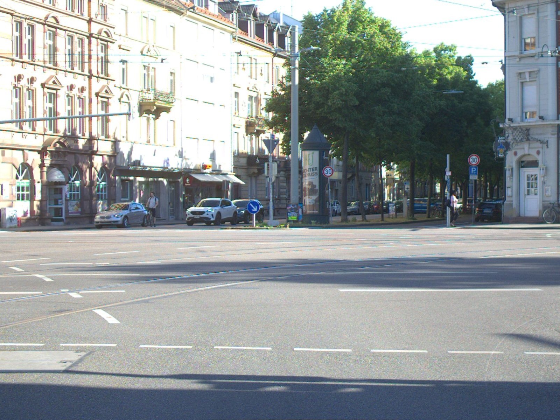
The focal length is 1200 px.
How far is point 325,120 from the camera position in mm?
71070

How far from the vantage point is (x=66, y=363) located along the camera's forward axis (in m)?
9.83

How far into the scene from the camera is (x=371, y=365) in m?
10.1

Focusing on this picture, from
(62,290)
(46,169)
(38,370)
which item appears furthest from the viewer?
(46,169)

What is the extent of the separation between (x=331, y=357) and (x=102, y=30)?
65266 mm

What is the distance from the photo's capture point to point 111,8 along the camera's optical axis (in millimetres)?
74696

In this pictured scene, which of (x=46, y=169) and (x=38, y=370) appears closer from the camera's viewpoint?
(x=38, y=370)

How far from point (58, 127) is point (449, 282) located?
52355mm

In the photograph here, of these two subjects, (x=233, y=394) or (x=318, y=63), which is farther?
(x=318, y=63)

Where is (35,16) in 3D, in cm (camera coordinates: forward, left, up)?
(6576, 1336, 1052)

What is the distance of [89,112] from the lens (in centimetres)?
7250

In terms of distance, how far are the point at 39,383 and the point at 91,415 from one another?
1.14m

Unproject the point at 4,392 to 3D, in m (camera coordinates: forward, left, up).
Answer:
(8.40, 1.92, -1.27)

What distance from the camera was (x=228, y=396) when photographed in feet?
28.0

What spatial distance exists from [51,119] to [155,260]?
45.7 meters

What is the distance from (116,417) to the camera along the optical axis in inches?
305

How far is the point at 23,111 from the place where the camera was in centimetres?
6458

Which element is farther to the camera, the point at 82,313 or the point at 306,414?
the point at 82,313

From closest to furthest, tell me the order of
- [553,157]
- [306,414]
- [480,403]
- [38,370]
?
[306,414] → [480,403] → [38,370] → [553,157]

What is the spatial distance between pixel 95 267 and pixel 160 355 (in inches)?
435

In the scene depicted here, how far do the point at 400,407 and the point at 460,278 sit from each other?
1119 cm

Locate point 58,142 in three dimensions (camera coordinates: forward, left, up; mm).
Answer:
(67916, 12497, 3758)

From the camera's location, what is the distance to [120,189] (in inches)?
3006
